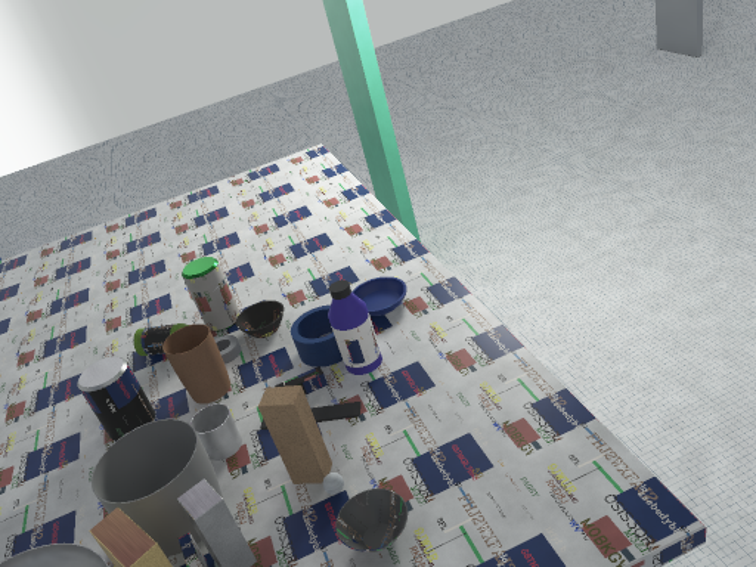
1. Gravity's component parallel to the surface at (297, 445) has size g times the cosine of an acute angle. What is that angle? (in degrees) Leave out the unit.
0
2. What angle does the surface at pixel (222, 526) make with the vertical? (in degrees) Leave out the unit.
0
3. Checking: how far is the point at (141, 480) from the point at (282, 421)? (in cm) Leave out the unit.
23.0
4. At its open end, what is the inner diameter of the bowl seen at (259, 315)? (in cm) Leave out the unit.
8.0
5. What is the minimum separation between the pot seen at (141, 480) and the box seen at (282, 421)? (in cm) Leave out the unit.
8.4
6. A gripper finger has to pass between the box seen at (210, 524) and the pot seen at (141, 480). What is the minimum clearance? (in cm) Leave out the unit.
2.8
